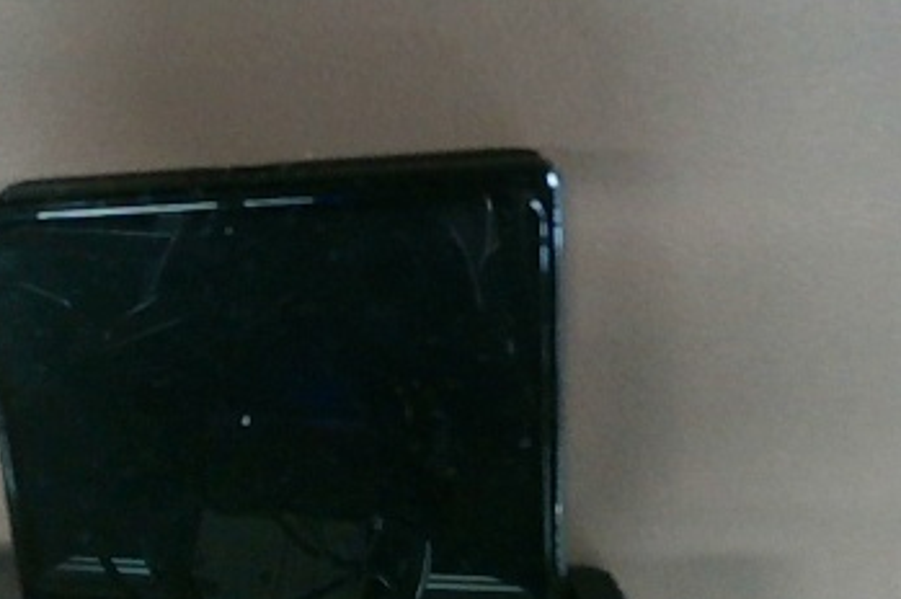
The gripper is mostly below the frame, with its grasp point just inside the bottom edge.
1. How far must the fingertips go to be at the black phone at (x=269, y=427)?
Something like 5.4 cm.
